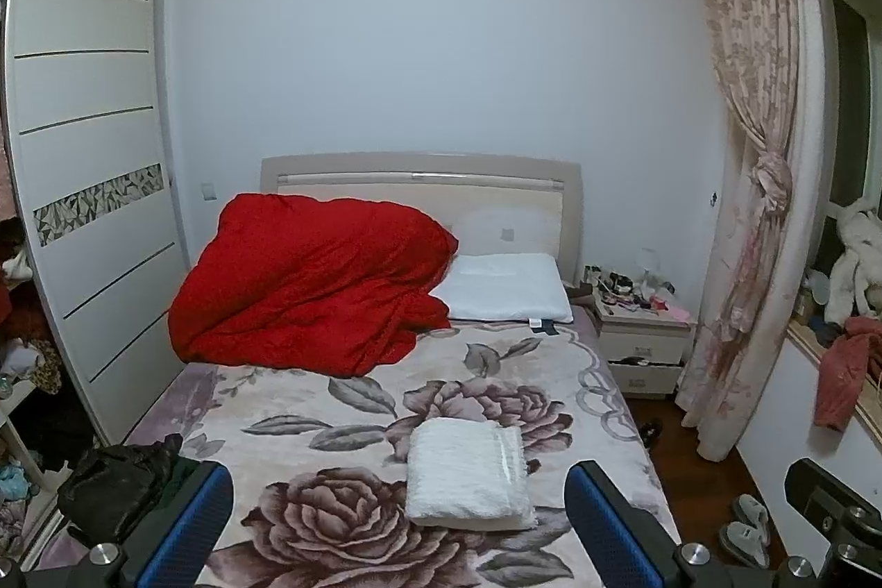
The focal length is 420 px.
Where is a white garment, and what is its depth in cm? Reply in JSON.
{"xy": [468, 473], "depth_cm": 85.8}
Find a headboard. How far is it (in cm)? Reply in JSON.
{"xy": [502, 203], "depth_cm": 171.8}
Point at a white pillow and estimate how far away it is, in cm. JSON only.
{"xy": [506, 285], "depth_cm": 163.0}
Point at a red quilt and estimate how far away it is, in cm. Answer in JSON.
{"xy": [302, 282], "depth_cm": 133.3}
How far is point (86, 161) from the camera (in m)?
1.227
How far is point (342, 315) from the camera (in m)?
1.326
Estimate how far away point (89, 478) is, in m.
0.714
